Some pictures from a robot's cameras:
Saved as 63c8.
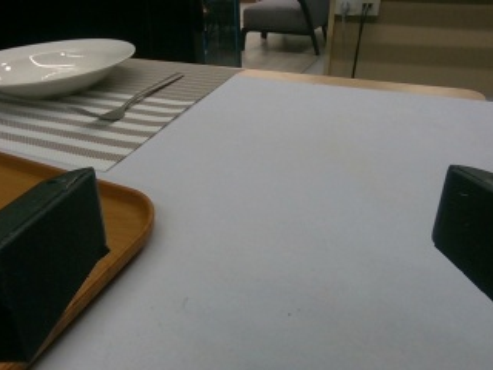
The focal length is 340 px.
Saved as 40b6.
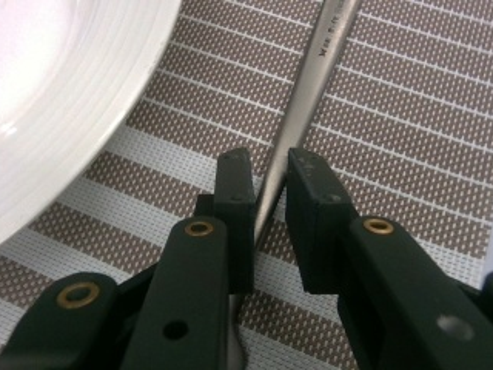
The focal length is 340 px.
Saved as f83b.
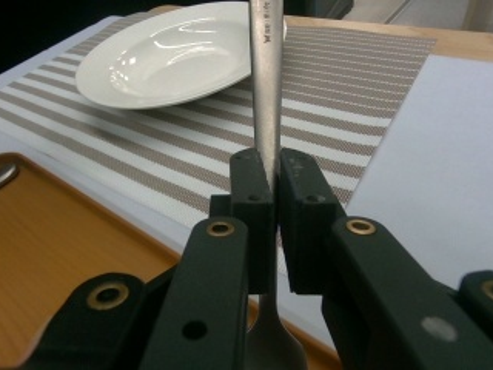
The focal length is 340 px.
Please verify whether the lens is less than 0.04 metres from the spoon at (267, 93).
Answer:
No.
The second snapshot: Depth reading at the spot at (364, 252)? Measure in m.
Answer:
It's 0.063 metres away.
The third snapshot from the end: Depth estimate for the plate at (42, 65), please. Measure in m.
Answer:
Somewhere near 0.479 metres.
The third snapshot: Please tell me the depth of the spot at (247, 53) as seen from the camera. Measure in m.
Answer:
Around 0.343 metres.
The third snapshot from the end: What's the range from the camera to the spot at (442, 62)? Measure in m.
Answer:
The depth is 1.341 metres.
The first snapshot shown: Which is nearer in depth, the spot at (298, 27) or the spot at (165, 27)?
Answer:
Looks like the spot at (165, 27).
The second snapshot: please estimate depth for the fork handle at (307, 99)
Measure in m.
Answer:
0.117 metres.
